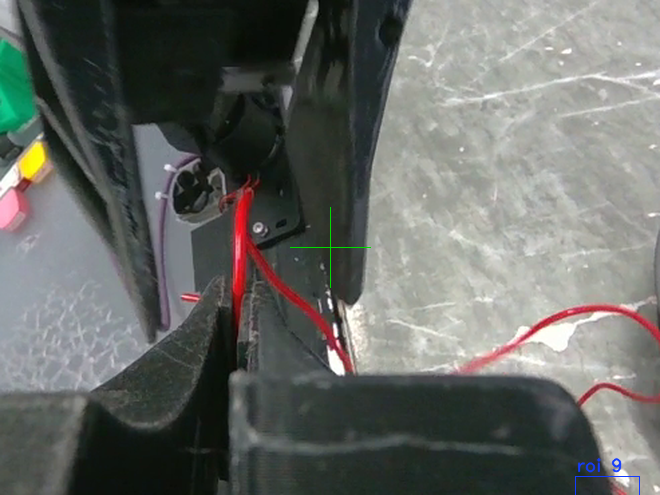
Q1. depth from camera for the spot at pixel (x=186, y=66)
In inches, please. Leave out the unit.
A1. 6.6

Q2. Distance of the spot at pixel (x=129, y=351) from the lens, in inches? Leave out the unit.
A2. 20.3

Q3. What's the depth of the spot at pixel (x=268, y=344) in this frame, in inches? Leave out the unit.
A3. 3.8

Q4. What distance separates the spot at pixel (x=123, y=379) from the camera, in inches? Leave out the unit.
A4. 3.2

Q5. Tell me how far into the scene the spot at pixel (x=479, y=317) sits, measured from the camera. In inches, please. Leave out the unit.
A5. 15.4

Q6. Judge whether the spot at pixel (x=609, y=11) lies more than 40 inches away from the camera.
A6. no

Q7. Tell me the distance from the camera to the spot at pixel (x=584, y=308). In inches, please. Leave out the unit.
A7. 14.4

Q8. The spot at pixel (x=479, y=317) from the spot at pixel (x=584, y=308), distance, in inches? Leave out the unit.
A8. 2.4

